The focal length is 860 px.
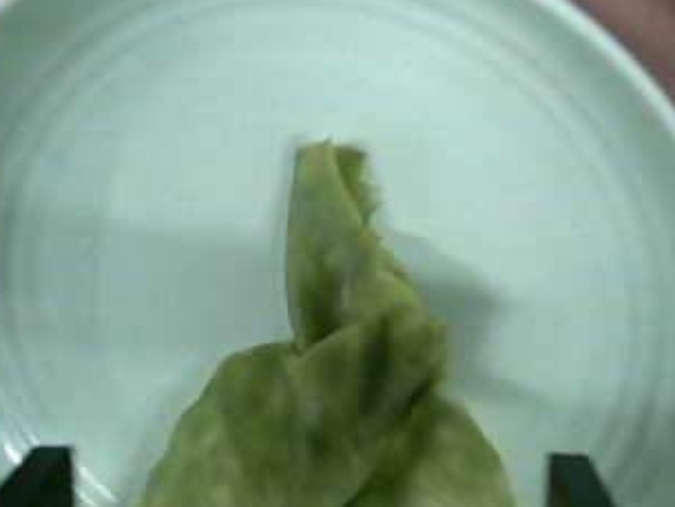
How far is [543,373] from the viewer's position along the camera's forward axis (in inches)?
7.41

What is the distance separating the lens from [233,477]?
0.196 m

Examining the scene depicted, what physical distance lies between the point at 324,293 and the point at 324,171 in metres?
0.026

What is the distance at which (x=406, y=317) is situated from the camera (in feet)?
0.568

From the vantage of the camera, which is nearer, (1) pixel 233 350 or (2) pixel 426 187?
(2) pixel 426 187

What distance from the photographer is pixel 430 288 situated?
18.9cm

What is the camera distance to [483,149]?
0.176 metres

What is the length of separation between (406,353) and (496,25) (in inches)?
2.63

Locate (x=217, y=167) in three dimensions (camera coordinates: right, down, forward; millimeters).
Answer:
(-26, -19, 191)

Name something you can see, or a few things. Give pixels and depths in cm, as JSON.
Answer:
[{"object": "mint green plate", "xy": [94, 189], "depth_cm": 19.7}, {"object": "lettuce", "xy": [326, 485], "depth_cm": 18.1}]

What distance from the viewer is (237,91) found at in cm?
18.3

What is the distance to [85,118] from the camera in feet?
0.620

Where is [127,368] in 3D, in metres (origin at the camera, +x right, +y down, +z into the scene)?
(-0.051, 0.028, 0.215)

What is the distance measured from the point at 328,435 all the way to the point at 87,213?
76 millimetres

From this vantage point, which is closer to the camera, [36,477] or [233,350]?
[36,477]

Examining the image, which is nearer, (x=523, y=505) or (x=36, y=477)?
(x=36, y=477)

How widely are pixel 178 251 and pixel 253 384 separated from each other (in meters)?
0.036

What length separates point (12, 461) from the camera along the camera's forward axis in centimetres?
22.2
